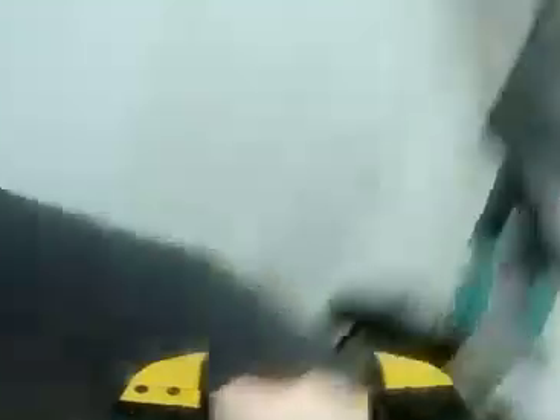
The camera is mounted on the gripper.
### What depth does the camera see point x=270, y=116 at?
The depth is 74.2cm.

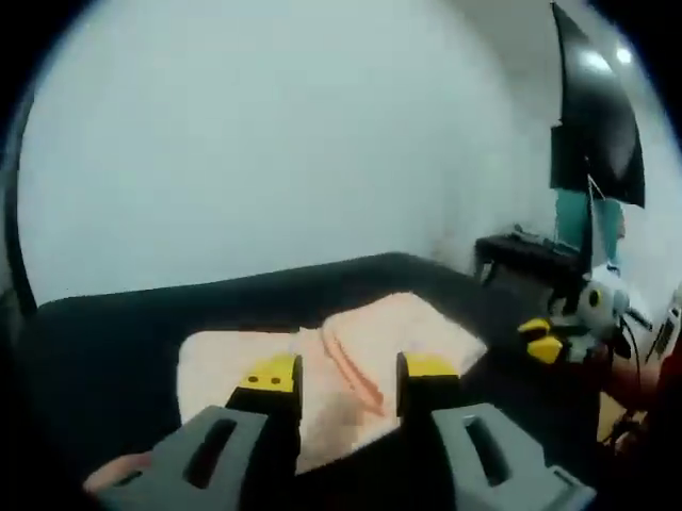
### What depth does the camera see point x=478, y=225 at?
The depth is 115.6cm.

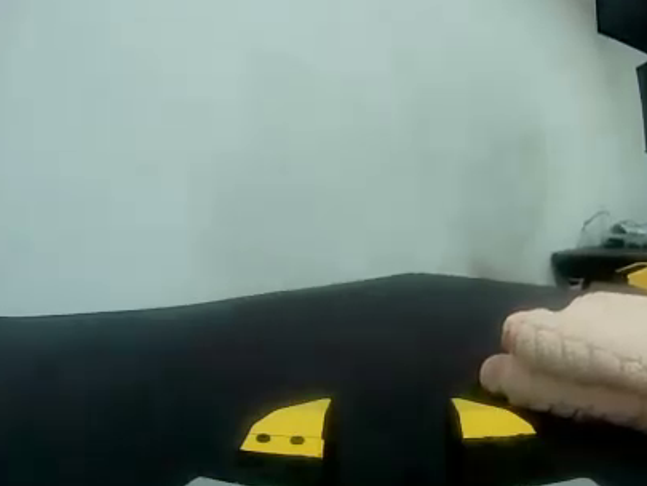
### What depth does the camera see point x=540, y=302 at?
The depth is 38.7cm.

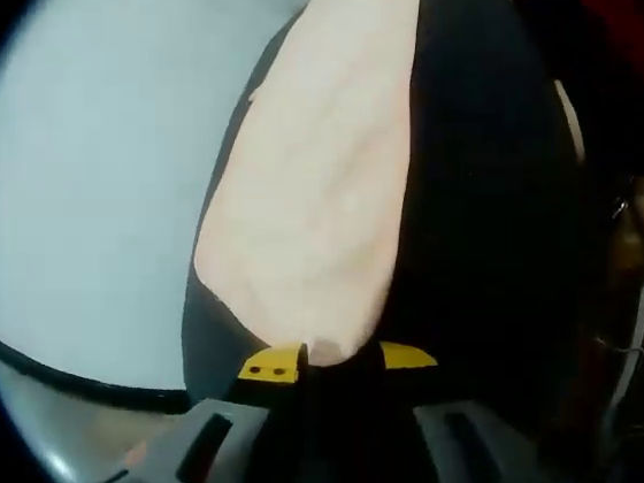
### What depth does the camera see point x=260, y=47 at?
The depth is 63.8cm.

